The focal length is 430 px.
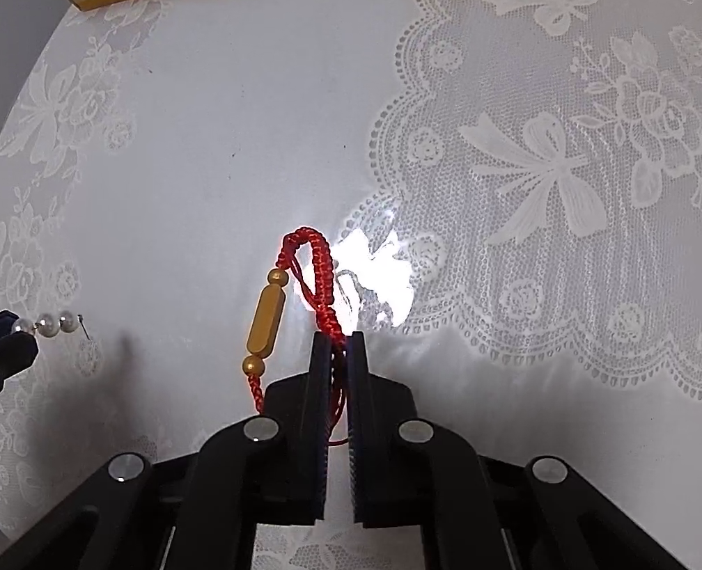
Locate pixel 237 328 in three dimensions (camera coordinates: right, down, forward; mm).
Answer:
(-55, 22, 206)

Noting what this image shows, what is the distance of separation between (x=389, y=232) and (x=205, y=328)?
0.10 m

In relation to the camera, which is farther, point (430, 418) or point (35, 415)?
point (35, 415)

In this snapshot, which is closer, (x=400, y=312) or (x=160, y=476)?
(x=160, y=476)

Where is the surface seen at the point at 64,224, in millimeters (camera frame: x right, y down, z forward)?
(-190, -36, 237)

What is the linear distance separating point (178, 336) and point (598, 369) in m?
0.21

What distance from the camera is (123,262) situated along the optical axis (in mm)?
224

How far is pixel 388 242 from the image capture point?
20.0 cm

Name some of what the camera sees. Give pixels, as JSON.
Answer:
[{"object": "red braided bracelet", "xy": [310, 289]}]

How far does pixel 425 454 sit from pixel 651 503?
178 mm

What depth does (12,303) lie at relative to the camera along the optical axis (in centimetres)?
23.7

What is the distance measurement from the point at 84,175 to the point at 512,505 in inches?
11.50

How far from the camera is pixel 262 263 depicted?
20.9 cm

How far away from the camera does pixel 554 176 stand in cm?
19.1

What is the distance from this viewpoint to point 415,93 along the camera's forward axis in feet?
0.69

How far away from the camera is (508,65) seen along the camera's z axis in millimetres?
203

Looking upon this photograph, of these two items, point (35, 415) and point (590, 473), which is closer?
point (590, 473)

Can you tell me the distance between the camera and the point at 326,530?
0.18 m
